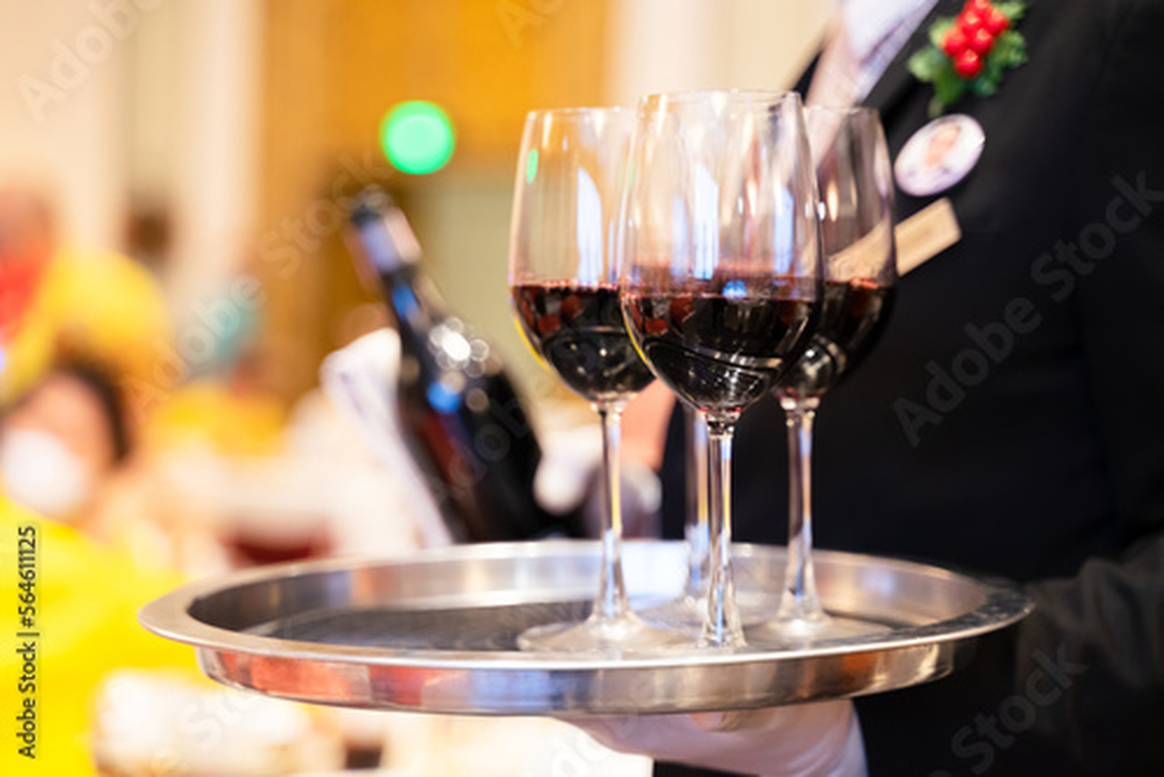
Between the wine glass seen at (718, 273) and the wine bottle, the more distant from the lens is the wine bottle.
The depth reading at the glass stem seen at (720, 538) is 84.5 cm.
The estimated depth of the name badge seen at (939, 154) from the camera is 103.2 cm.
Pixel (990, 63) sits 102.6 cm from the camera.
